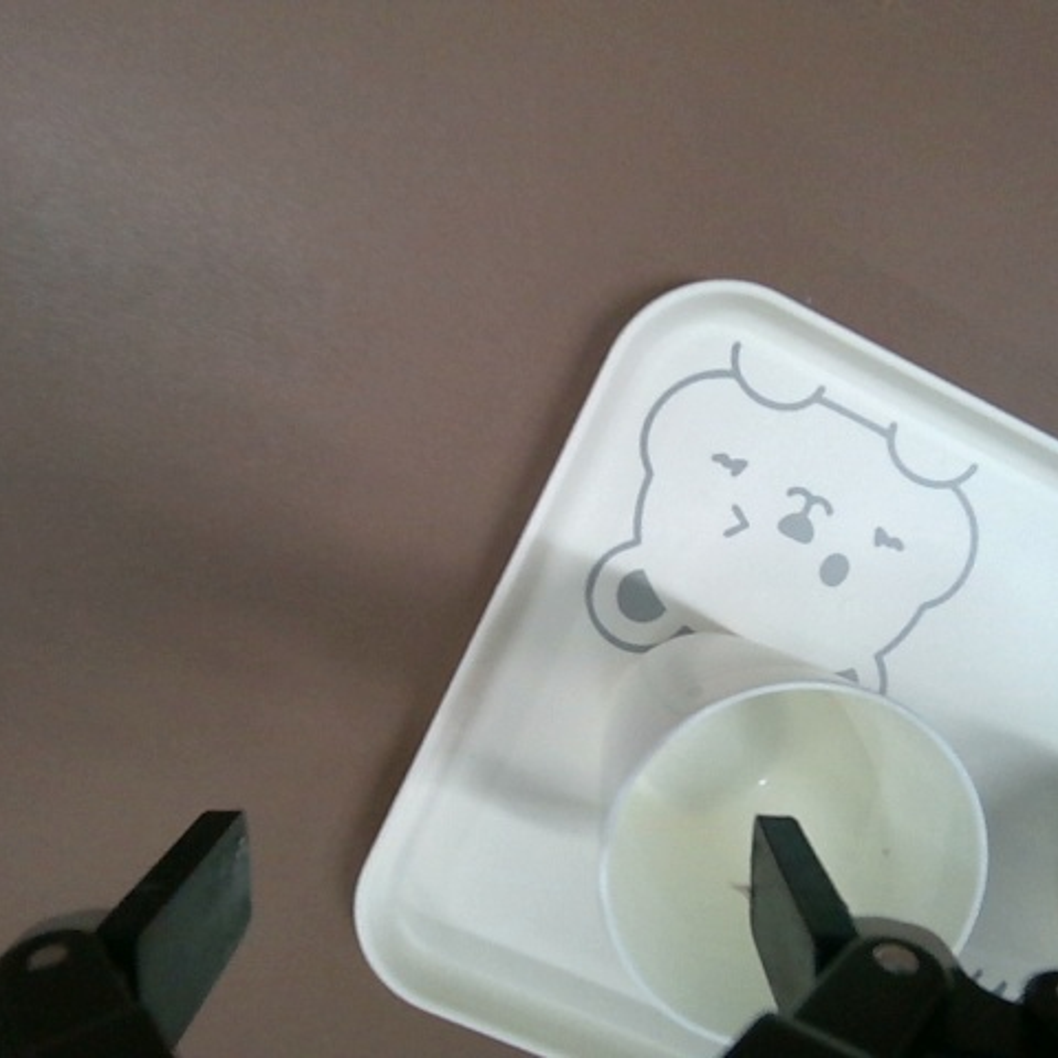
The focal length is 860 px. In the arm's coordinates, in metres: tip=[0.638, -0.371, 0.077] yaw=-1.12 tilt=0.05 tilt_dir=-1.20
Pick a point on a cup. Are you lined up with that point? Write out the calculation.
Cup: at (735, 732)
Going straight down, the gripper lands at: (502, 733)
Error right in the image ~ 0.067 m
Error up in the image ~ -0.002 m
Image right, in the arm's axes = (cos(yaw), sin(yaw)) = (cos(-1.12), sin(-1.12)) = (0.436, -0.900)
Image up, in the arm's axes = (-sin(yaw), cos(yaw)) = (0.900, 0.436)
Move = error right * image right + error up * image up = 0.067 * (0.436, -0.900) + (-0.002) * (0.900, 0.436) = (0.027, -0.061) m
Target = tip + move = (0.638, -0.371) + (0.027, -0.061) = (0.665, -0.432) m
Length of the move = sqrt(0.027**2 + (-0.061)**2) = 0.067 m
Lined up (within 0.02 m)? 0.067 >= 0.02, so no
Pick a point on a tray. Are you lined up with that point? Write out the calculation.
Tray: at (1054, 611)
Going straight down, the gripper lands at: (502, 733)
Error right in the image ~ 0.160 m
Error up in the image ~ 0.030 m
Image right, in the arm's axes = (cos(yaw), sin(yaw)) = (cos(-1.12), sin(-1.12)) = (0.436, -0.900)
Image up, in the arm's axes = (-sin(yaw), cos(yaw)) = (0.900, 0.436)
Move = error right * image right + error up * image up = 0.160 * (0.436, -0.900) + 0.030 * (0.900, 0.436) = (0.097, -0.131) m
Target = tip + move = (0.638, -0.371) + (0.097, -0.131) = (0.735, -0.502) m
Length of the move = sqrt(0.097**2 + (-0.131)**2) = 0.163 m
Lined up (within 0.02 m)? 0.163 >= 0.02, so no
